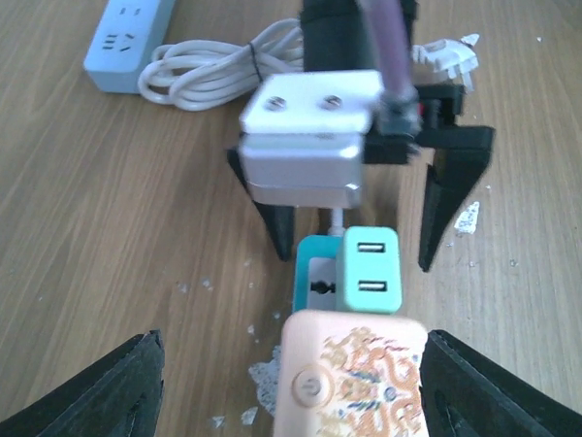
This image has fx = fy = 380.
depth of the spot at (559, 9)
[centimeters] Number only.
34.8
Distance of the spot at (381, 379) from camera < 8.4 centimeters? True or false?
False.
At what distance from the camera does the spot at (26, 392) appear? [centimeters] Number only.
22.0
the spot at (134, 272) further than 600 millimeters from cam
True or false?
False.
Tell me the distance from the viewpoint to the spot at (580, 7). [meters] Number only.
0.350
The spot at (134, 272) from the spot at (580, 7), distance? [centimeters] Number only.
44.6
